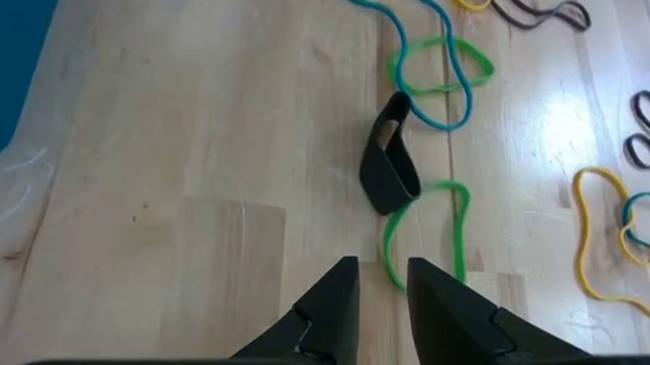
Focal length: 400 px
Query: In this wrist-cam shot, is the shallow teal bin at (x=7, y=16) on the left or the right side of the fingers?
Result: left
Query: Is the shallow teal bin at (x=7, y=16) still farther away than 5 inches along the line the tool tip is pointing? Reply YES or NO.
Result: NO
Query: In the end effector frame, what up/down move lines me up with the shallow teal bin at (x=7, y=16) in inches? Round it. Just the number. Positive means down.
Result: -3
